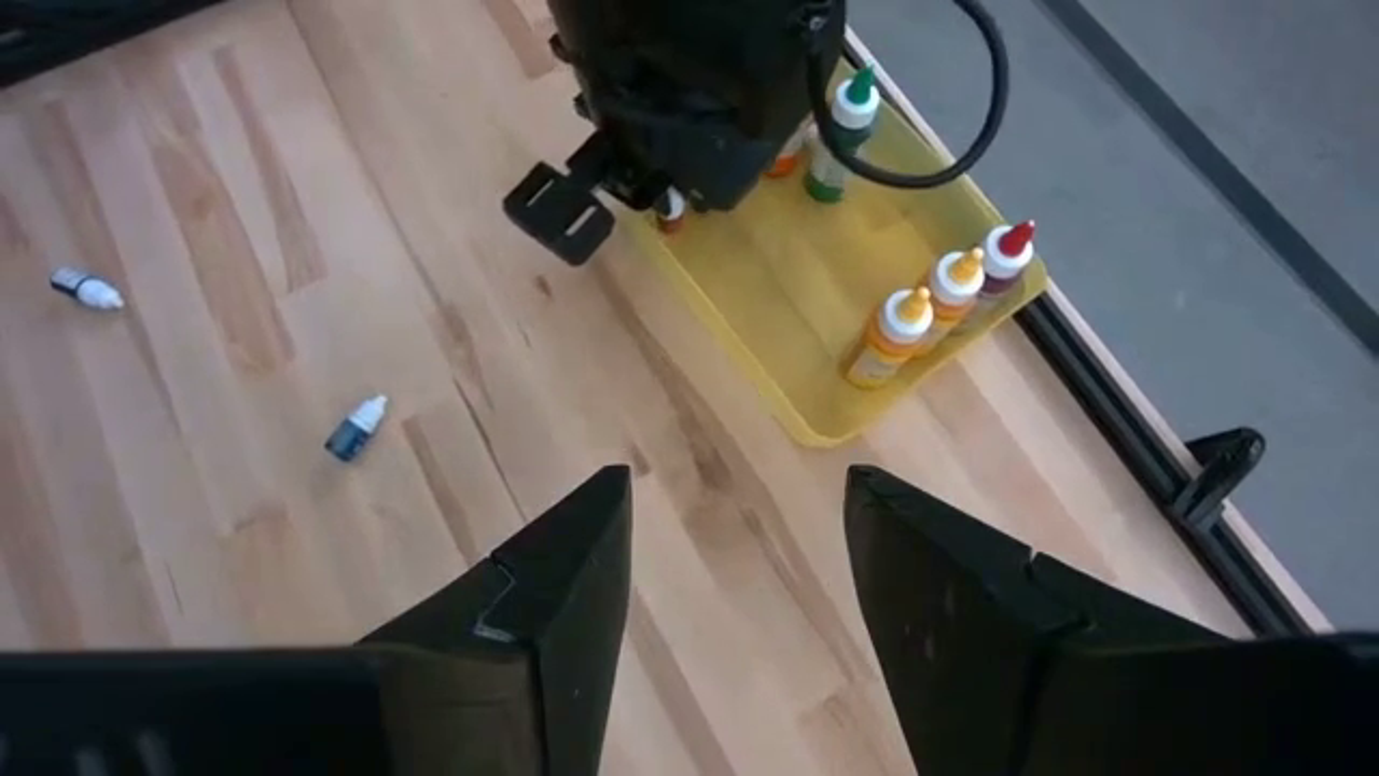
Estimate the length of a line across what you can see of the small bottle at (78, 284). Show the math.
Real size ≈ 5.1 cm
Endpoints: (53, 272), (122, 306)
Size in pixels = √((122 - 53)² + (306 - 272)²) = 77 px
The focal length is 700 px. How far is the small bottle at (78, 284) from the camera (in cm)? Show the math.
Distance = focal length × real size / size in pixels = 700 × 5.1 / 77 = 46.4 cm
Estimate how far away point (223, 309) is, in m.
0.495
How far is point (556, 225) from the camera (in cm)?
36.1
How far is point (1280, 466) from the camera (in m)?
1.321
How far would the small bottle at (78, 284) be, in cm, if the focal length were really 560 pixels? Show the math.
Distance = focal length × real size / size in pixels = 560 × 5.1 / 77 = 37.1 cm
